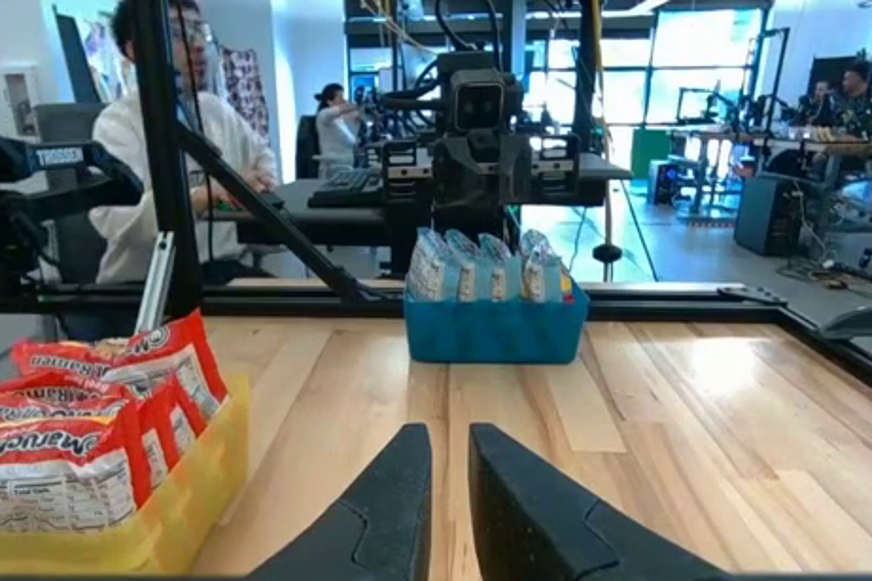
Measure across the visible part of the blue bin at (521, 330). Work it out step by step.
Real size ≈ 17.3 cm
Edge pixels: (405, 323), (583, 323)
Size in the image = 583 - 405 = 178 px
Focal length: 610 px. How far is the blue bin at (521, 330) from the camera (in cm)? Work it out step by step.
Depth = focal length × real size / size in the image = 610 × 17.3 / 178 = 59.3 cm
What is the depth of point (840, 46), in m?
3.967
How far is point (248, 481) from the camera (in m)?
0.421
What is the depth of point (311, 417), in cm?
51.4
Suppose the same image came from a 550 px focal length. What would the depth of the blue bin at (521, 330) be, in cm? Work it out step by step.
Depth = focal length × real size / size in the image = 550 × 17.3 / 178 = 53.5 cm
